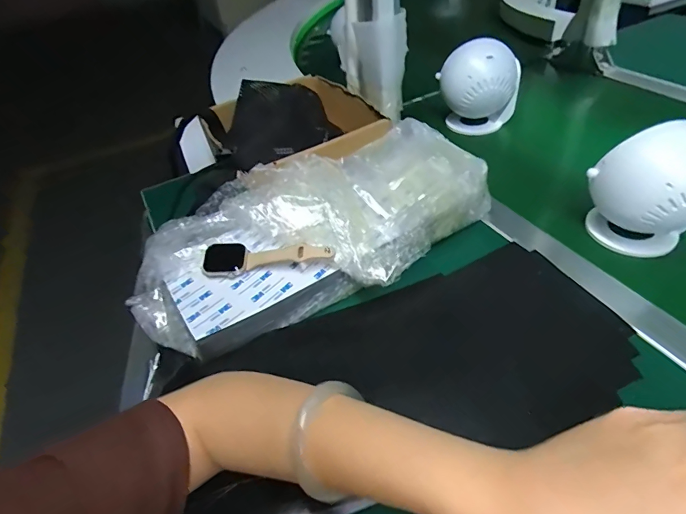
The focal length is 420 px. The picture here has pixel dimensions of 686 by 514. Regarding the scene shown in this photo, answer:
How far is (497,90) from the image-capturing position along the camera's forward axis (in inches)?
23.99

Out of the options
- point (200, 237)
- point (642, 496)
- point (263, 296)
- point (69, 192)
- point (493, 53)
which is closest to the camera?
point (642, 496)

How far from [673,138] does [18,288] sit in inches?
45.03

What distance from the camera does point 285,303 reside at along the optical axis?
394 millimetres

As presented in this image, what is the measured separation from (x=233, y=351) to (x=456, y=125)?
1.656 feet

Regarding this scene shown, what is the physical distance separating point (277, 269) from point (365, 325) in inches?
4.34

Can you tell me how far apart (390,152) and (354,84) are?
0.19 meters

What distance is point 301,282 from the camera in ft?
1.32

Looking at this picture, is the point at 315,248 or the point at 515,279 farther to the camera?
the point at 515,279

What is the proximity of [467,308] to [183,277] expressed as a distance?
29.8 cm

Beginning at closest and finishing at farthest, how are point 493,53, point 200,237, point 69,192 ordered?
point 200,237 → point 493,53 → point 69,192

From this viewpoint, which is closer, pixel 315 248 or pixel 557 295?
pixel 315 248

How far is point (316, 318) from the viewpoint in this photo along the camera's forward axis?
16.33 inches

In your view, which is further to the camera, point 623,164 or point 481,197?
point 481,197

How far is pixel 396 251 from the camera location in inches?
16.26

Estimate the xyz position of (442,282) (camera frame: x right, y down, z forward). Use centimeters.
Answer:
(10.4, 2.6, 44.3)

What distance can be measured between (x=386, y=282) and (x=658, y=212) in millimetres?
254

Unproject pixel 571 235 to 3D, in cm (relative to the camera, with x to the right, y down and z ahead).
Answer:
(52.2, -4.9, 96.8)

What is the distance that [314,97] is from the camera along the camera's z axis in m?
0.52

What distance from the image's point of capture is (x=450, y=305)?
17.96 inches

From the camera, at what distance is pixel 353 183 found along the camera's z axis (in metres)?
0.47

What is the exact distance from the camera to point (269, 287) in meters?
0.40

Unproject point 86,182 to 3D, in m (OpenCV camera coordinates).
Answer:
(-0.472, -0.138, 0.777)
